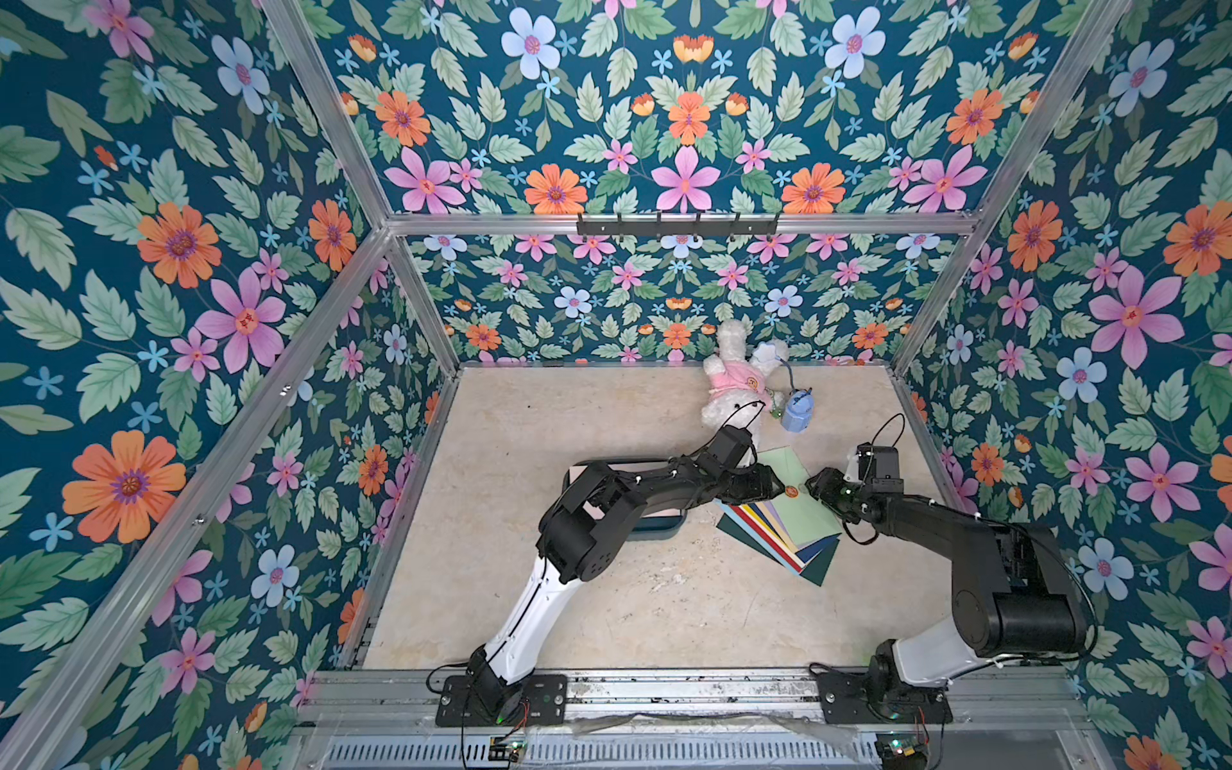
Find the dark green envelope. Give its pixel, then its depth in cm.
(816, 573), 88.7 cm
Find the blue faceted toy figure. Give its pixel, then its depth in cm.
(800, 403), 103.4 cm
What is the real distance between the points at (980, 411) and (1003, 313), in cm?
20.1
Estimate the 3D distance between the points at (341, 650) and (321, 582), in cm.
14.5
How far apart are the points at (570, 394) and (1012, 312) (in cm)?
93.8
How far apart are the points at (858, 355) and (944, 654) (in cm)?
84.1
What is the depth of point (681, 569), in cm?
89.0
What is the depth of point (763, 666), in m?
0.786
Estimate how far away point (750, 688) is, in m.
0.768
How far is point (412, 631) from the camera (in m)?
0.826
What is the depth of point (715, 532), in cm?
93.7
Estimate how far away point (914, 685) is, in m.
0.642
